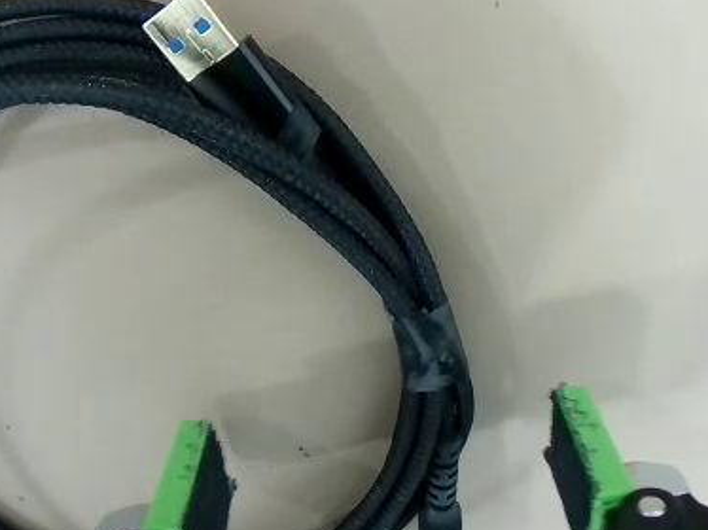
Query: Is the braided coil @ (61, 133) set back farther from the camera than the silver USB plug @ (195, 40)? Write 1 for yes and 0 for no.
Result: 1
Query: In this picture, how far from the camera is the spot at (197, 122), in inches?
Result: 4.2
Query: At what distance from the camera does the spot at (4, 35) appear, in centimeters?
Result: 10.8
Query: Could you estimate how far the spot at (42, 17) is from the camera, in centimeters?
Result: 10.9
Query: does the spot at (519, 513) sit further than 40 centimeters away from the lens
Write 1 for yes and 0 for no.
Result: 0
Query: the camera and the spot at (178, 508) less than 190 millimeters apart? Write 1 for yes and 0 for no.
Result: 1
